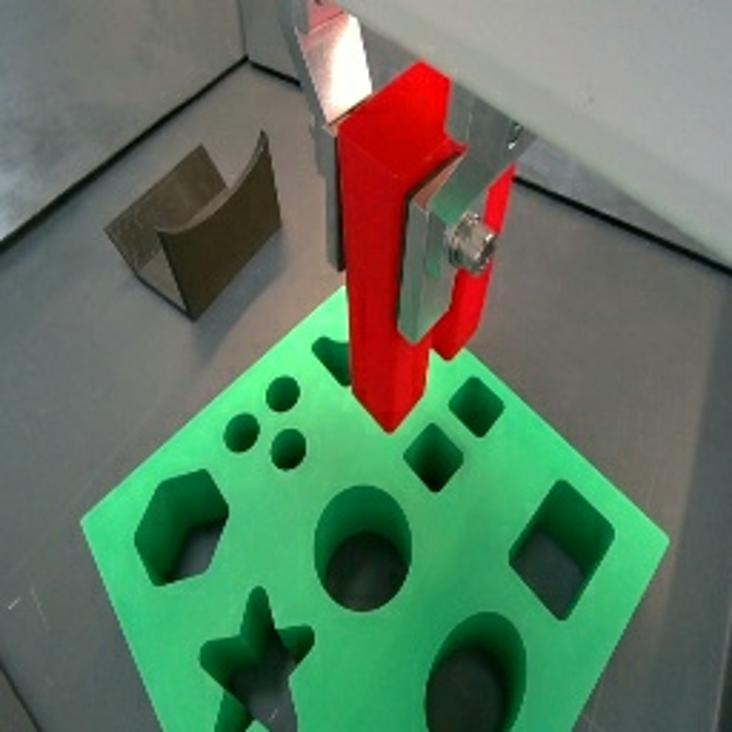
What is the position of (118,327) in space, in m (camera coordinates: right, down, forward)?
(-0.211, -0.028, 0.394)

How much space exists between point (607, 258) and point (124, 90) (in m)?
0.543

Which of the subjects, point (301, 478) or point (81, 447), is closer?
point (301, 478)

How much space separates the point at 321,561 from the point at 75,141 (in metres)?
0.459

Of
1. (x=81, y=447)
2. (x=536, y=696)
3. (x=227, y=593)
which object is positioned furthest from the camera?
(x=81, y=447)

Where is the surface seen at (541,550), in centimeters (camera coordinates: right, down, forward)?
(11.6, 8.5, 27.9)

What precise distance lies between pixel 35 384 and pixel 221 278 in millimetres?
165

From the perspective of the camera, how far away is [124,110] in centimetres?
52.1

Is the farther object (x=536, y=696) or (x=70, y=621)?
(x=70, y=621)

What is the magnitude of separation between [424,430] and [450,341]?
8.6 centimetres

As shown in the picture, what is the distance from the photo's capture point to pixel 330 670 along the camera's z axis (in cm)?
21.0

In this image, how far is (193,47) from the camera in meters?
0.576

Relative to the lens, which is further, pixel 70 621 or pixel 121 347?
pixel 121 347

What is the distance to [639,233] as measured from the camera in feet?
1.345

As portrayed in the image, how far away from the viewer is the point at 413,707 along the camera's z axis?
0.660 ft

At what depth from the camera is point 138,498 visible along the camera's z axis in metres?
0.258

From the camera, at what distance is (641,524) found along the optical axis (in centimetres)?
23.4

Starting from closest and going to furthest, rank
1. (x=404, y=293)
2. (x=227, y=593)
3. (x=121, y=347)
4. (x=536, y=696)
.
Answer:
(x=404, y=293) < (x=536, y=696) < (x=227, y=593) < (x=121, y=347)

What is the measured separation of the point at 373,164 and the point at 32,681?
301 mm

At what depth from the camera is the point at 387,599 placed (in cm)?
27.1

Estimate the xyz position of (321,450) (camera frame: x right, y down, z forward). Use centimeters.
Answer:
(-2.1, 3.6, 26.6)

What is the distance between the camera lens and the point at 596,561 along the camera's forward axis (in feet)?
0.816

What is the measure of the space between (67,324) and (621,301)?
484 mm
